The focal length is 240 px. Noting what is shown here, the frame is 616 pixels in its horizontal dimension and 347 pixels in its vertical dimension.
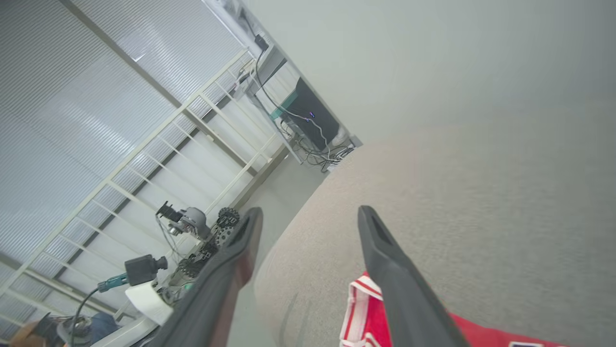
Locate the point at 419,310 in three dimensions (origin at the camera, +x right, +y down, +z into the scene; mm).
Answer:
(30, 36, 62)

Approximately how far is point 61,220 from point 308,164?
6.612 feet

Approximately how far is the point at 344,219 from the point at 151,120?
2.045 m

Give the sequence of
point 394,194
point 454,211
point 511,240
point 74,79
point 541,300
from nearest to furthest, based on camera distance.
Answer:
point 541,300, point 511,240, point 454,211, point 394,194, point 74,79

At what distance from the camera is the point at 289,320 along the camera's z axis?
38.6 cm

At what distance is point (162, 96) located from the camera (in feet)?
6.266

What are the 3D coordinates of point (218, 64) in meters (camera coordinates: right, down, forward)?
(-0.751, -0.913, 2.004)

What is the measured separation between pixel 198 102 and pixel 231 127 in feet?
1.092

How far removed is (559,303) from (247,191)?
2.256 metres

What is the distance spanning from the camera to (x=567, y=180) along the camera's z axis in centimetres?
23.4

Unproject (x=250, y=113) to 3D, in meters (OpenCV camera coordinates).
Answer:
(-0.522, -0.539, 2.201)

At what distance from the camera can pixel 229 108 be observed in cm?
213.3

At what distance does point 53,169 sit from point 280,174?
5.722ft

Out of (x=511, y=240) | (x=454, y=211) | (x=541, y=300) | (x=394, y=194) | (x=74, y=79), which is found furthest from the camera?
(x=74, y=79)

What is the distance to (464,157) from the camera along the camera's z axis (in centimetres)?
36.5

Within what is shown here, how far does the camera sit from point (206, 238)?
1768mm

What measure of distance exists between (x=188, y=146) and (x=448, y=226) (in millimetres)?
2189

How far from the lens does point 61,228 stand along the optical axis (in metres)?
1.819

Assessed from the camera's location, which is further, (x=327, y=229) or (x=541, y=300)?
(x=327, y=229)

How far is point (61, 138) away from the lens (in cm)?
172.3

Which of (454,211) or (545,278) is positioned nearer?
(545,278)

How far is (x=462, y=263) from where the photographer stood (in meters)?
0.248

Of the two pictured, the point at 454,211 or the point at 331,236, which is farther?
the point at 331,236
